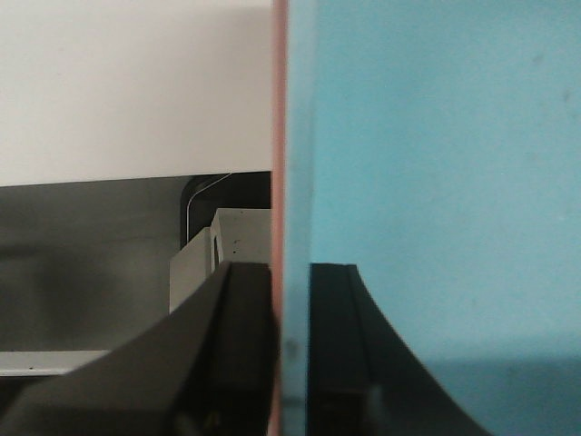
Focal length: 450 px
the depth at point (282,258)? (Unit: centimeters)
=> Looks like 8.5cm.
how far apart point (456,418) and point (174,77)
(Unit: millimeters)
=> About 260mm.
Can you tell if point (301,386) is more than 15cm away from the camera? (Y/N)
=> N.
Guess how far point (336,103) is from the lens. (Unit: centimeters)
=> Looks like 17.0cm.
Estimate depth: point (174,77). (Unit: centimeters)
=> Around 28.2cm.
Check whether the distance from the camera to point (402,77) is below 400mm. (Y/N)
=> Y.
